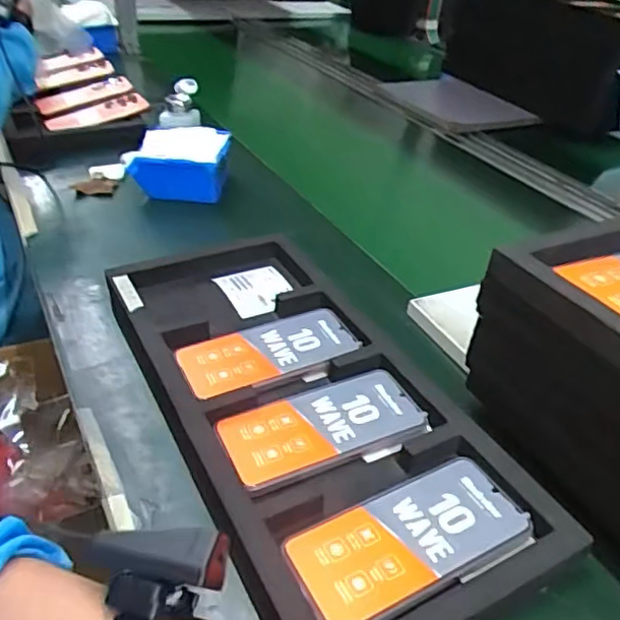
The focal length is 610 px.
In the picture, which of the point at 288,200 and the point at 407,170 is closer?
the point at 288,200

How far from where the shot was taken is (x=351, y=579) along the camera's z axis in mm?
402

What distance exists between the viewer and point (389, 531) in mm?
435

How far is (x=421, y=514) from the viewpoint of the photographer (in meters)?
0.447

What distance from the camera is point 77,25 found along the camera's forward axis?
1.337 meters

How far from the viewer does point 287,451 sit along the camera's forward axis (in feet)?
1.614

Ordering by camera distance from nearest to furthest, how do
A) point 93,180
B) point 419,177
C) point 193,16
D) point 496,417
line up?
point 496,417, point 93,180, point 419,177, point 193,16

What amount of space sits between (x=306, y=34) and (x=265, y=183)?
4.082 ft

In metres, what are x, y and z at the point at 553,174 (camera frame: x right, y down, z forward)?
(0.474, -0.264, 1.181)

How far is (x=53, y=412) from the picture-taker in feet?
3.259

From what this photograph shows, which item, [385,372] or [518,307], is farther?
[385,372]

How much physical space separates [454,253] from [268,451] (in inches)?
44.77

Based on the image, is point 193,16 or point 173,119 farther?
point 193,16

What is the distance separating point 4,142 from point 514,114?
3.504 feet

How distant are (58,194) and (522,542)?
767mm

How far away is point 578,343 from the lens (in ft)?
1.361

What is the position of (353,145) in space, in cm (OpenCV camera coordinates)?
(11.2, -42.5, 157.1)

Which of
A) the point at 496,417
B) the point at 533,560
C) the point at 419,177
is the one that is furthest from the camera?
the point at 419,177

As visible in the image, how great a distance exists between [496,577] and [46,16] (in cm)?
145.4

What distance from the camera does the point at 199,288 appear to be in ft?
2.267

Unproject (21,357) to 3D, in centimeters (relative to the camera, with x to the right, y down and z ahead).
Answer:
(-43.9, 7.2, 92.4)

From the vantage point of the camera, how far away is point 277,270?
2.396 feet

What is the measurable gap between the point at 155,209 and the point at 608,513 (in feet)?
2.282
